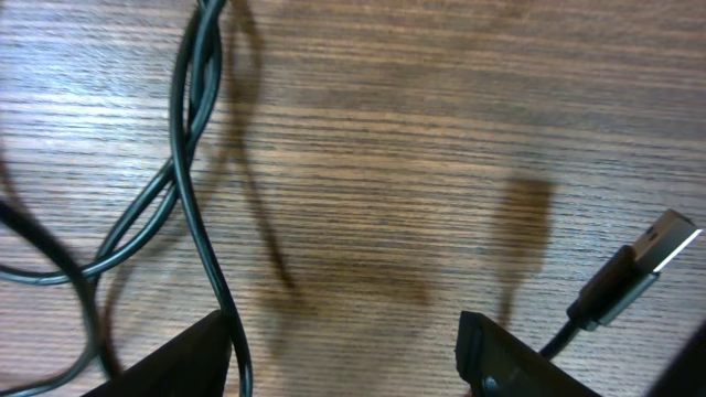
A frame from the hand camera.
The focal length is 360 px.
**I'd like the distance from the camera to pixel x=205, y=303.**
109 mm.

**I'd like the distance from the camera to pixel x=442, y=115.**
103 mm.

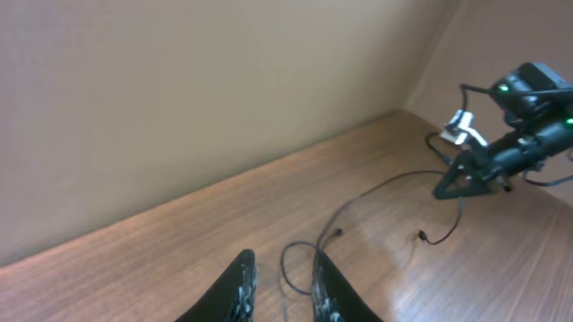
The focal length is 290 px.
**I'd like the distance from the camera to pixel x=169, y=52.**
381 mm.

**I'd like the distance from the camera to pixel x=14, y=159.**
336 mm.

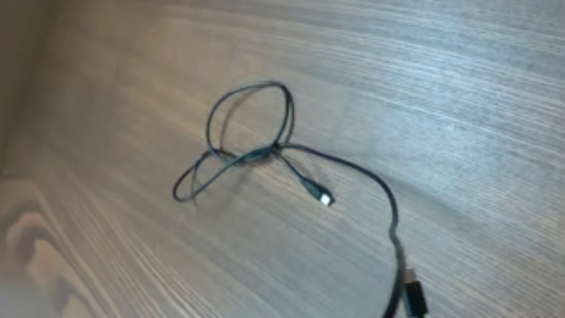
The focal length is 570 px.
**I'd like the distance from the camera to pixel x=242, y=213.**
503 mm.

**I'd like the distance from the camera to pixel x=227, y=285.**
498 mm.

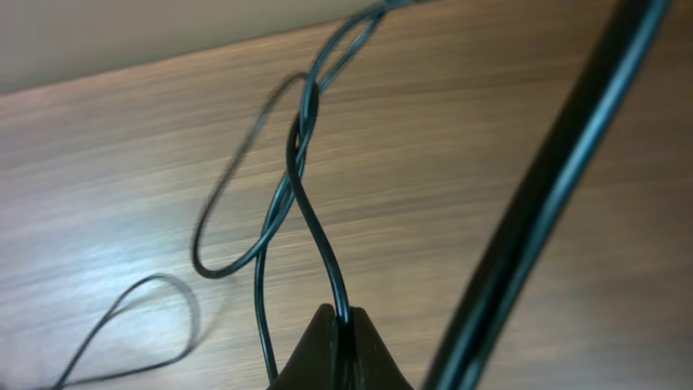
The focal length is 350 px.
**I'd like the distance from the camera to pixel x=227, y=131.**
382 mm.

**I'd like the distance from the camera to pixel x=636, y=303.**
311 mm.

